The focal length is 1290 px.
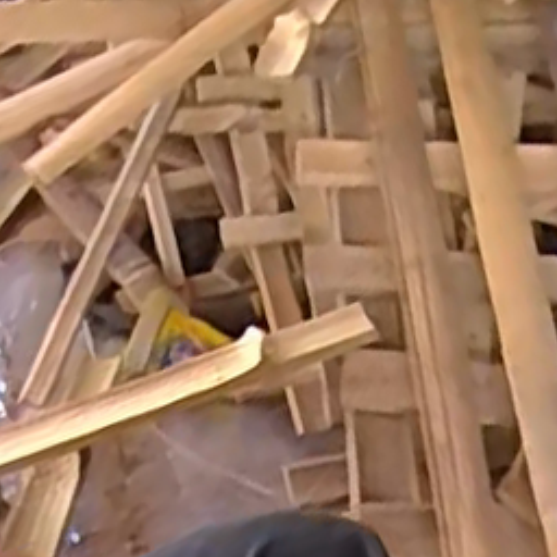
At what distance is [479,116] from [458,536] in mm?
301

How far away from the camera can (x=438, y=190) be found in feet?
2.87

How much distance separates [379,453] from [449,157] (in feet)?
0.72

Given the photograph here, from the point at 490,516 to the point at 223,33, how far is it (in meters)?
0.36

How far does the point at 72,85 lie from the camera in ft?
3.01

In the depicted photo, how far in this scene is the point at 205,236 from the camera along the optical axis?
1051 millimetres

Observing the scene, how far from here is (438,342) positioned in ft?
2.63

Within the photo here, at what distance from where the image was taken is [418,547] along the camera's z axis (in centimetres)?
76.9

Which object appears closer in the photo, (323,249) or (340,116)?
(323,249)

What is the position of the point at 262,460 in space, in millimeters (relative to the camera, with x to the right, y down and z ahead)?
(-11, 120, 872)

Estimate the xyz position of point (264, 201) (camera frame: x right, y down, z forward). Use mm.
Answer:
(-11, -58, 963)

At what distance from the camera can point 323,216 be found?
0.87 meters

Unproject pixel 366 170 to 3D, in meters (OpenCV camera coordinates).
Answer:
(0.059, -0.073, 0.880)

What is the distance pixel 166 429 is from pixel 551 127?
37.1cm

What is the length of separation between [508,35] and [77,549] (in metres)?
0.47

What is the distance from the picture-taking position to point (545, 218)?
90.2cm

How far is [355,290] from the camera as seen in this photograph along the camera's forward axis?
83.5 cm

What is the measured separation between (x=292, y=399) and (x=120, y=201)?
0.614 ft

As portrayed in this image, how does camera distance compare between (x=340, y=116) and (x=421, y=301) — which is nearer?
(x=421, y=301)

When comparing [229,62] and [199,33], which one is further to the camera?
[229,62]

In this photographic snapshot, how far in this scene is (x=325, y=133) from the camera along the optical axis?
926mm
